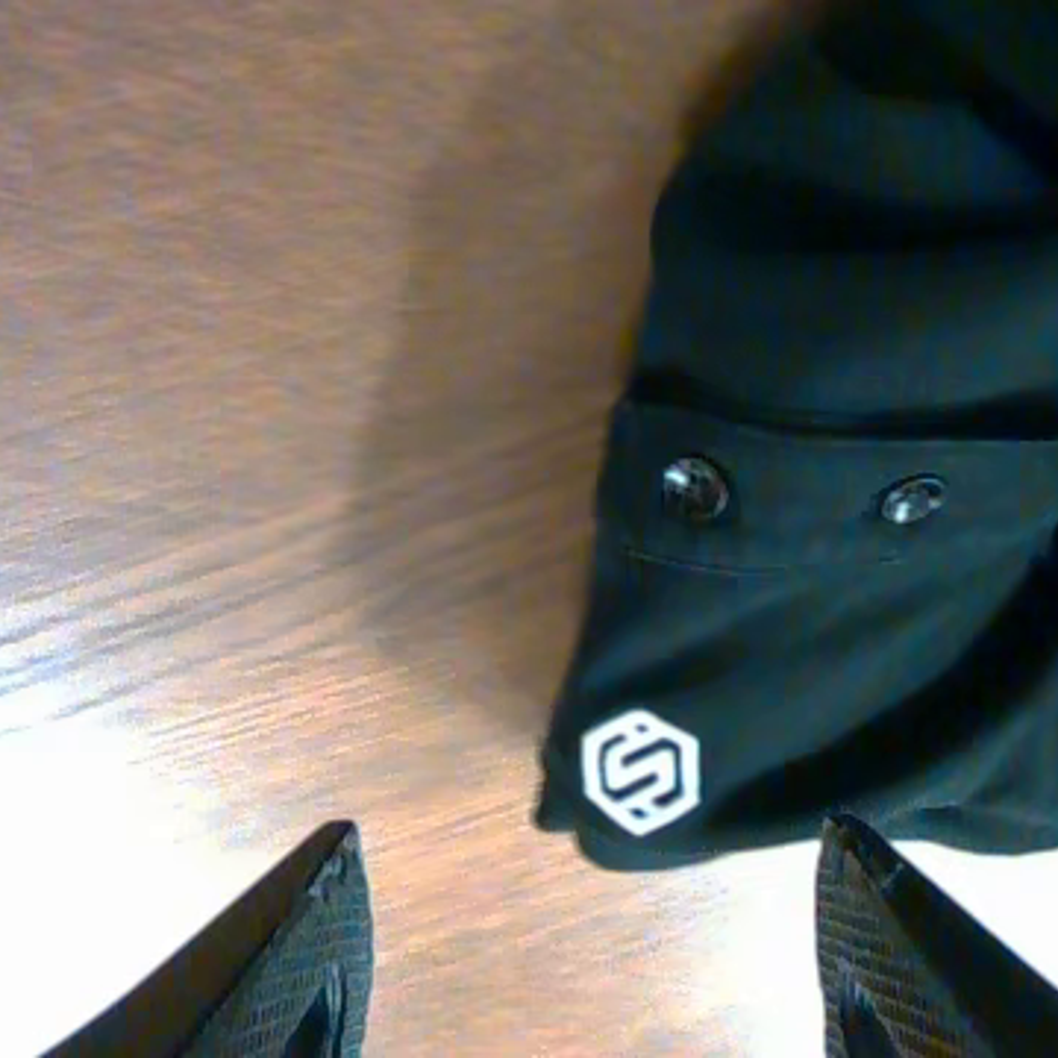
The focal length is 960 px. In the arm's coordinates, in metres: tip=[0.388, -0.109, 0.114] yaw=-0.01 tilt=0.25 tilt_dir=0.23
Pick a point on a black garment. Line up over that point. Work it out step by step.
Black garment: pixel (1012, 254)
Going straight down, the gripper lands at: (454, 468)
Error right in the picture ≈ 0.106 m
Error up in the picture ≈ 0.047 m
Picture right, in the arm's axes = (cos(yaw), sin(yaw)) = (cos(-0.01), sin(-0.01)) = (1.000, -0.010)
Picture up, in the arm's axes = (-sin(yaw), cos(yaw)) = (0.010, 1.000)
Move = error right · picture right + error up · picture up = 0.106 · (1.000, -0.010) + 0.047 · (0.010, 1.000) = (0.106, 0.046) m
New position = tip + move = (0.388, -0.109) + (0.106, 0.046) = (0.494, -0.063) m
Length of the move = √(0.106² + 0.046²) = 0.116 m
Already lined up (within 0.02 m)? 0.116 ≥ 0.02, so no
